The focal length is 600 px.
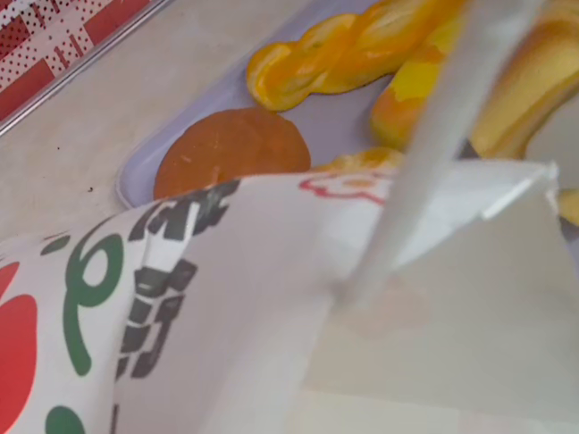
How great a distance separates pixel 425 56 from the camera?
381 millimetres

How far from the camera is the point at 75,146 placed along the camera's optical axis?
47.4cm

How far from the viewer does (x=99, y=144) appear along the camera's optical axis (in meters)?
0.469

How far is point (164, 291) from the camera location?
0.372ft

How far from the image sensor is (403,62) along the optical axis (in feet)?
1.316

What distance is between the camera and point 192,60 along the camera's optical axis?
1.651 ft

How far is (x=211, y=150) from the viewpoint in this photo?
355 millimetres

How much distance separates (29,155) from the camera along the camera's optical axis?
479 mm

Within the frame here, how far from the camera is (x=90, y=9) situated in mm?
585

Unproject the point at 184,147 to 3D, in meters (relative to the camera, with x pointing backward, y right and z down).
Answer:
(-0.364, -0.063, -0.037)

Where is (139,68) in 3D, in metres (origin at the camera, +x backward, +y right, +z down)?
(-0.514, -0.126, -0.114)

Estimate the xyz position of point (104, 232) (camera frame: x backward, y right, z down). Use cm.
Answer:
(-13.7, -4.3, 0.3)
